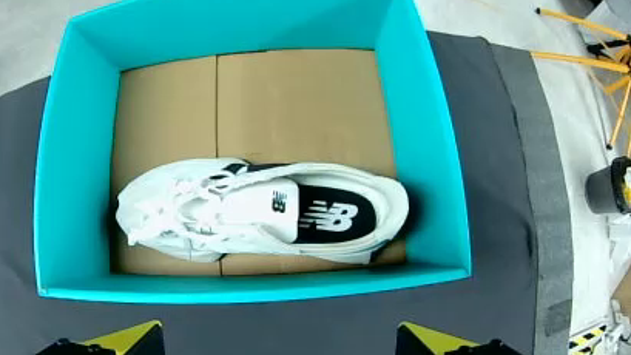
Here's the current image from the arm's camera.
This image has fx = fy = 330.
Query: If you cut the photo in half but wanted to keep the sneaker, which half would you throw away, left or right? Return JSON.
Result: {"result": "right"}
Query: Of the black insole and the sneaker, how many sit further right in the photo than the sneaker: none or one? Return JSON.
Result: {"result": "one"}
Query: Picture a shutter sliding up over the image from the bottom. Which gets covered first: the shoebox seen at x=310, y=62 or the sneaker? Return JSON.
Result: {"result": "the sneaker"}
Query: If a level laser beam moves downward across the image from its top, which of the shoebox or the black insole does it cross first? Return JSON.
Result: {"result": "the shoebox"}
